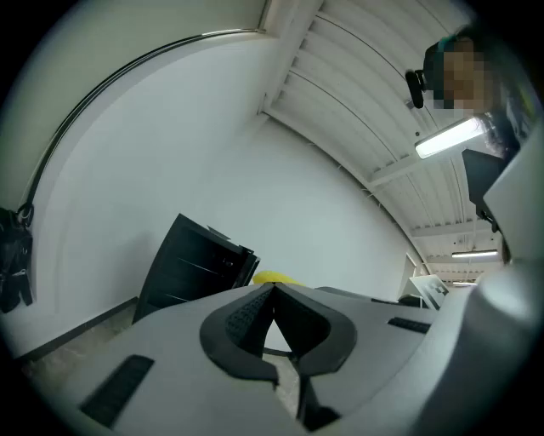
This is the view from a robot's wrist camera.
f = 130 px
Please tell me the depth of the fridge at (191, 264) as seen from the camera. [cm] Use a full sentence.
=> Looking through the camera, the fridge at (191, 264) is about 65.2 cm away.
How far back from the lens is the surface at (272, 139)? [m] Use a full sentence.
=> Looking through the camera, the surface at (272, 139) is about 1.500 m away.
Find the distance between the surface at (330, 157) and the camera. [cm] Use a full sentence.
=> Seen from the camera, the surface at (330, 157) lies at a depth of 172.7 cm.
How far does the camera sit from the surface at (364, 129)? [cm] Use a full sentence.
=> The surface at (364, 129) lies at roughly 120.1 cm from the camera.
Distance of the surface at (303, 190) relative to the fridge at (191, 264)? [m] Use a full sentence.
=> Measured in 3D, the distance from the fridge at (191, 264) to the surface at (303, 190) is 1.344 m.
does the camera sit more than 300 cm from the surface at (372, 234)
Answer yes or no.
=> No.
